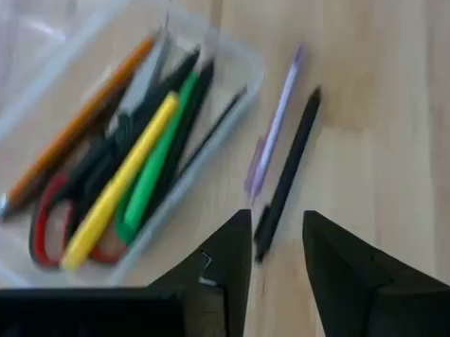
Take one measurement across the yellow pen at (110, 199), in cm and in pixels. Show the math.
True span ~ 14.8 cm
Endpoints: (67, 268), (177, 94)
Apparent span = sqrt((177 - 67)**2 + (268 - 94)**2) = 206 px
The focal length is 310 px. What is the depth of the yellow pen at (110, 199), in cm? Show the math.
Distance from the camera = focal length * true span / apparent span = 310 * 14.8 / 206 = 22.3 cm
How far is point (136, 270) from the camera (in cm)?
22.6
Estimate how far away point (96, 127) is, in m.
0.243
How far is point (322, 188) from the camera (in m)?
0.245
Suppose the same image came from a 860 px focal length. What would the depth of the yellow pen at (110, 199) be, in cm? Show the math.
Distance from the camera = focal length * true span / apparent span = 860 * 14.8 / 206 = 61.8 cm
